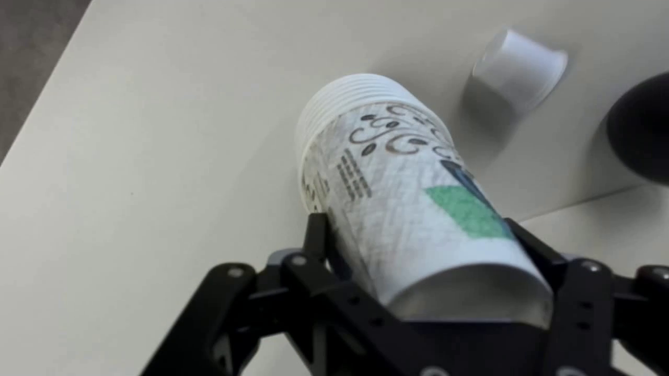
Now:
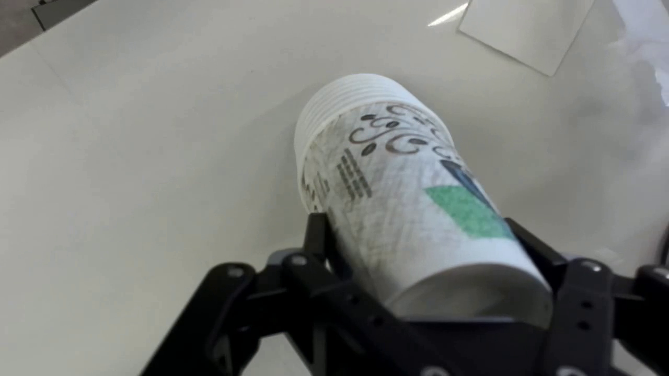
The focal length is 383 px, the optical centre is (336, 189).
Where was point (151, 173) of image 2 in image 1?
[281, 24]
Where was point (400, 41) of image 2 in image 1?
out of view
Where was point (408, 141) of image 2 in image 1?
moved
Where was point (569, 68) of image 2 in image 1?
out of view
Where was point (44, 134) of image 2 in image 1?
[177, 21]
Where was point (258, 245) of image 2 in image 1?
[401, 64]
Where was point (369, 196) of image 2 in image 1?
moved
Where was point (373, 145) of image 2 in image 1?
moved
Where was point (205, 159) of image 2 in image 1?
out of view
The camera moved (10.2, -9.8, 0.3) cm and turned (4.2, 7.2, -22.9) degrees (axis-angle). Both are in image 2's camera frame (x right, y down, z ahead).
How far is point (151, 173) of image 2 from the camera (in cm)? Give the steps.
Match in image 1: (281, 24)
Lens distortion: small
Without the rotation = (281, 24) rotated by (-4.2, -7.2, 22.9) degrees = (297, 36)
Shift in x = 297 - 151 = 146 px
Pixels from centre = 297 - 336 = -39 px
Depth = (focal length × move right - pixels from centre × move ahead) / shift = (383 × 10.2 - (-39) × 0.3) / 146 = (3906.6 - (-11.7)) / 146 = 3918.3 / 146 = 26.8 cm
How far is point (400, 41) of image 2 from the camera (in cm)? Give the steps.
Match in image 1: out of view, so can't triangulate
Estimated depth ≈ 26.3 cm
